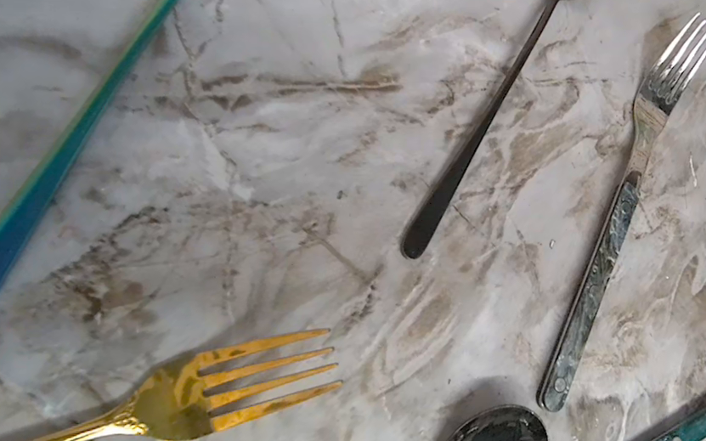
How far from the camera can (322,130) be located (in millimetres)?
244

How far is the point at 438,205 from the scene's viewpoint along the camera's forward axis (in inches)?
9.82

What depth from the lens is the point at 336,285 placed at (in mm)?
235

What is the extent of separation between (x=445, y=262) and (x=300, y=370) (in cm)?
7.2

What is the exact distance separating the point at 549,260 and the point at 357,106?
0.11 metres

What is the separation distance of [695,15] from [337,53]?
0.23 m

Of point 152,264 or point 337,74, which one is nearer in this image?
point 152,264

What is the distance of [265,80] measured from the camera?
24.4cm

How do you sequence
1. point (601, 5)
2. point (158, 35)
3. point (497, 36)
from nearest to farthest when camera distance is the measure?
point (158, 35) < point (497, 36) < point (601, 5)

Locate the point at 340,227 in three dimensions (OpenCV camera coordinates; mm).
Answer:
(-3, 3, 239)

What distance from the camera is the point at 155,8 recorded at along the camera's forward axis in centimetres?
23.7

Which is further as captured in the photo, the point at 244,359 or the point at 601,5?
the point at 601,5

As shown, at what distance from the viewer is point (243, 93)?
0.791ft

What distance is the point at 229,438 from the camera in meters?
0.22

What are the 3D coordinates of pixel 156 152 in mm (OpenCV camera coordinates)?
(-66, -22, 231)

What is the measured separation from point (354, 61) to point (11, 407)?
0.16 meters

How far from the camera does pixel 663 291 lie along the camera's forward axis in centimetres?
27.4

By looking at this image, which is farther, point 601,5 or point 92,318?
point 601,5

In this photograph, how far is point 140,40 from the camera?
0.764 feet

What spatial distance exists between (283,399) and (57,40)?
138 mm

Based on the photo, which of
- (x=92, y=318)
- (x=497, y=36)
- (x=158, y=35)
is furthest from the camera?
(x=497, y=36)

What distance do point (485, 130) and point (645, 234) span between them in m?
0.10

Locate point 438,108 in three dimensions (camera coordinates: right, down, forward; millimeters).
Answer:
(40, -47, 259)
